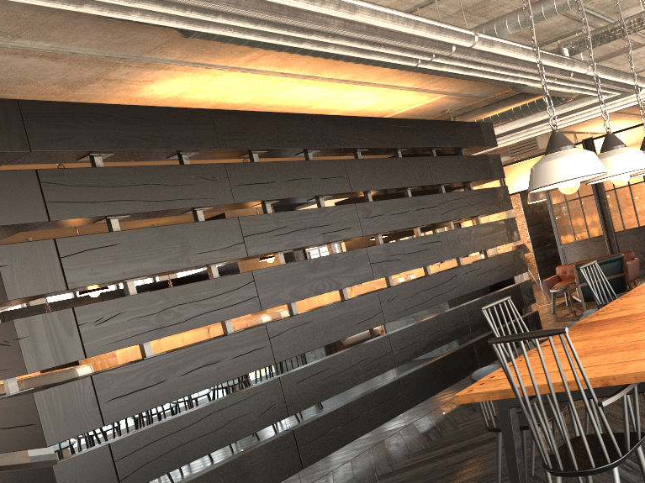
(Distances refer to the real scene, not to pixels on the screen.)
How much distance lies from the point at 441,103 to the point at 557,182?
5.78m

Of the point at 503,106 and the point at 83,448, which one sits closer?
the point at 83,448

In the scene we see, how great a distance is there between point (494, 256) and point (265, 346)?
328 centimetres

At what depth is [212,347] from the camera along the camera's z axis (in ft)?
16.1

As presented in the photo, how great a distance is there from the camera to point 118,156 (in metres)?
4.95

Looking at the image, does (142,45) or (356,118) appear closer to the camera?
(142,45)

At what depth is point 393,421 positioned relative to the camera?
599 centimetres

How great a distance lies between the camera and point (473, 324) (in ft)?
23.0

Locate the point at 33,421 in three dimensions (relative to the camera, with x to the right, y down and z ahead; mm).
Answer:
(-1403, 925, 4196)

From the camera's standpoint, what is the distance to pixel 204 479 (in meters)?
4.67

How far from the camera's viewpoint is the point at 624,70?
27.2 feet

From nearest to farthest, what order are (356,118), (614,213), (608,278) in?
(356,118)
(608,278)
(614,213)

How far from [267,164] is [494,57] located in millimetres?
1873

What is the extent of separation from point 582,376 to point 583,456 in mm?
335

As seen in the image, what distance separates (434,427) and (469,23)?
3.29 m

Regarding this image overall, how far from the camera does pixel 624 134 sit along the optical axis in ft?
37.4

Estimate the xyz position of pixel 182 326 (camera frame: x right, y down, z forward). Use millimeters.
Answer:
(-816, 528, 4801)

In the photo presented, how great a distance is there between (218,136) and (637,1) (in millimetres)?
3582

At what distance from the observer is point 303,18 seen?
377cm

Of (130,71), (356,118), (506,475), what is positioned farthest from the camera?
(356,118)

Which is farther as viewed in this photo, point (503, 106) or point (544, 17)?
point (503, 106)

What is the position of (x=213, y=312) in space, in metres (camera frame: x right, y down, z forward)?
(-0.66, 0.47, 4.97)

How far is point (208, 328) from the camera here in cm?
608
